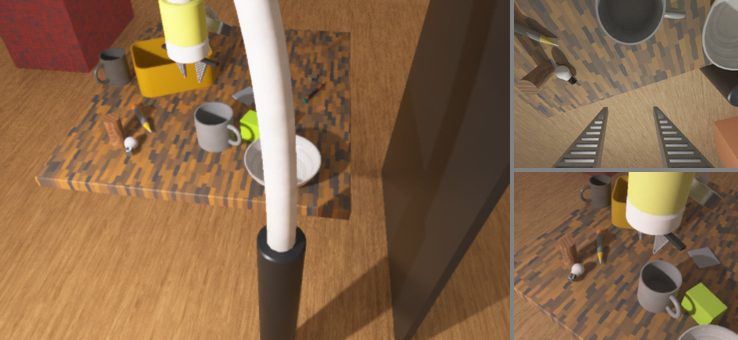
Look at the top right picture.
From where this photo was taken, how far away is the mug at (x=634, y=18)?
9.0 in

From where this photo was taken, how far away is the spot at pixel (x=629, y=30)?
9.4 in

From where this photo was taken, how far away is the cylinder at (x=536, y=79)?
9.7 in

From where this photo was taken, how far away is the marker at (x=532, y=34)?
9.4 in

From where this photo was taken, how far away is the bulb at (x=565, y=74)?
10.9 in

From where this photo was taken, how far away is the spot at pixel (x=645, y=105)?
47.5 in

